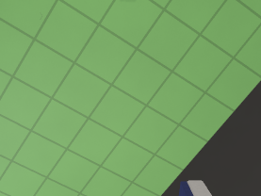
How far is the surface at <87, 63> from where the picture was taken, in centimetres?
17.7 centimetres
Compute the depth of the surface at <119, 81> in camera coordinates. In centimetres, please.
18.5 centimetres
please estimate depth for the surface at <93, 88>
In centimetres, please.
18.4 centimetres
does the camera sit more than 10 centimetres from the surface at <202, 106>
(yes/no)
yes
